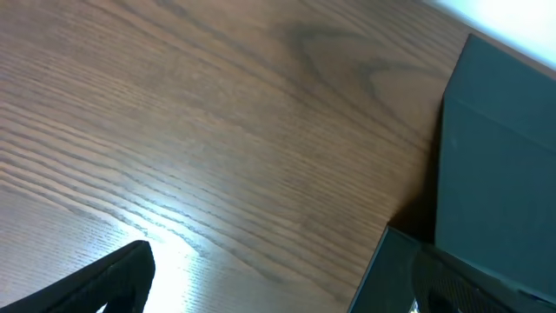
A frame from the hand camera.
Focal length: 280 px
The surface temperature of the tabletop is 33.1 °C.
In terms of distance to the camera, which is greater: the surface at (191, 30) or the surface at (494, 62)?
the surface at (494, 62)
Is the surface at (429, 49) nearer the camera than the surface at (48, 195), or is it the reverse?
the surface at (48, 195)
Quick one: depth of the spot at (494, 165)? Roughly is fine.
about 308 millimetres
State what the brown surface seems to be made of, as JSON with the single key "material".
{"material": "wood"}
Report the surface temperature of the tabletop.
The tabletop's surface temperature is 33.1 °C.
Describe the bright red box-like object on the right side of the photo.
It's dark teal, not red.
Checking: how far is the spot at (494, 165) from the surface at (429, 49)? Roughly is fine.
about 148 millimetres
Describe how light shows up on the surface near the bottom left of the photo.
A bright, glaring reflection shines off the surface there.
